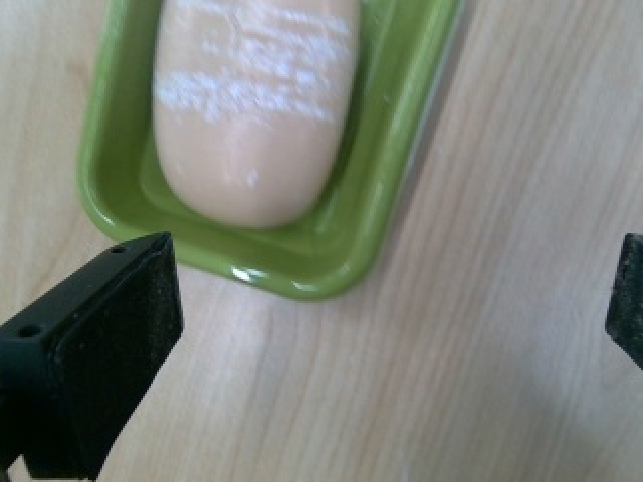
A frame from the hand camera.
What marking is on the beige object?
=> Patchy white marks
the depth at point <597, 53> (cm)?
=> Depth: 13.9 centimetres.
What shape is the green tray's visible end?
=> It is squared off with rounded corners.
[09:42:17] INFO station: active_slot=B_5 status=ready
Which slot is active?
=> The active slot is B_5.
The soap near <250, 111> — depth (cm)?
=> 12.7 centimetres or so.
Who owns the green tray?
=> Can't tell from the photo
